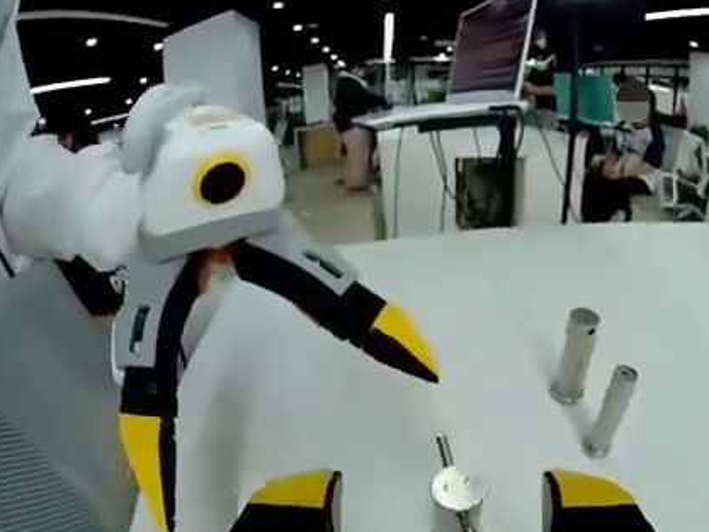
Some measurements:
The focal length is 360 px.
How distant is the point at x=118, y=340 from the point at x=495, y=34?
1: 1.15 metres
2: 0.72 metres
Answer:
2
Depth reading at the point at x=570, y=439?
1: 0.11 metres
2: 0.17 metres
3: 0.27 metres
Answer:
2
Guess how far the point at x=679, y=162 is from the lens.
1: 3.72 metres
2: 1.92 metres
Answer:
2
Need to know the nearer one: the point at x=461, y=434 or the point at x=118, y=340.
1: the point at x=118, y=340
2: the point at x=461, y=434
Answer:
1
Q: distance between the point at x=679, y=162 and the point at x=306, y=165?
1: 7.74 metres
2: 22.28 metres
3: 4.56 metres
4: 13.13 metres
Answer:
3
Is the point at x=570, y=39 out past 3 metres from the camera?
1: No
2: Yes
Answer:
1
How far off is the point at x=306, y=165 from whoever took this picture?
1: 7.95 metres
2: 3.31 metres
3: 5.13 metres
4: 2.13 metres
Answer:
3
